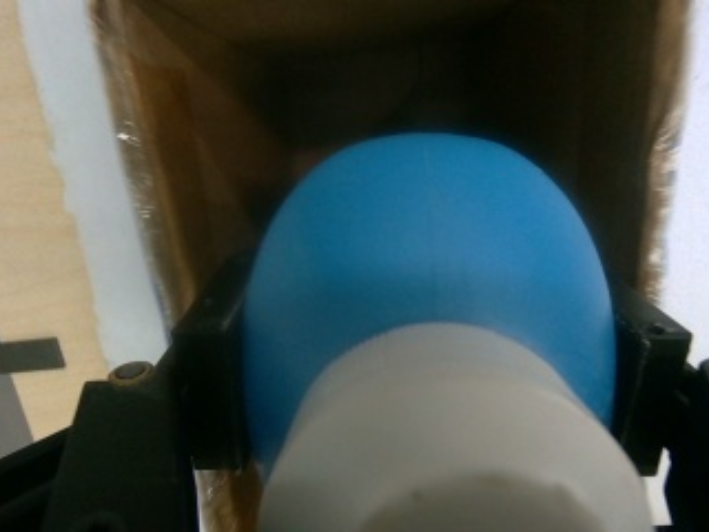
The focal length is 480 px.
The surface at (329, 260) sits 7.2 cm from the camera.
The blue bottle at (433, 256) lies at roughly 6.9 cm from the camera.
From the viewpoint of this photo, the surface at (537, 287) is 7.0 cm away.
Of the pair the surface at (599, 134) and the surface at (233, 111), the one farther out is the surface at (233, 111).
